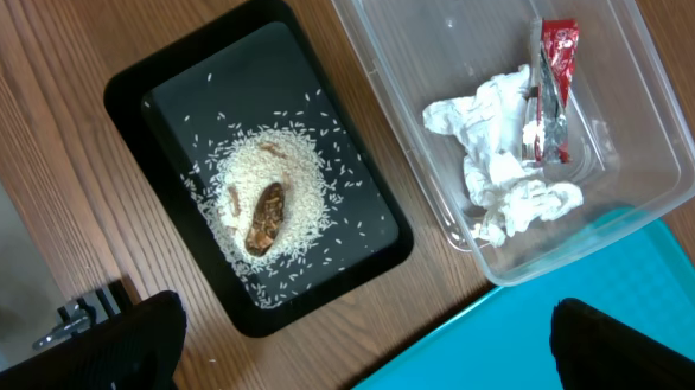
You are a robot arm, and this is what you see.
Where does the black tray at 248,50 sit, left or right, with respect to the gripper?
Left

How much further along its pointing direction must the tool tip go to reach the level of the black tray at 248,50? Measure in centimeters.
31.3 cm

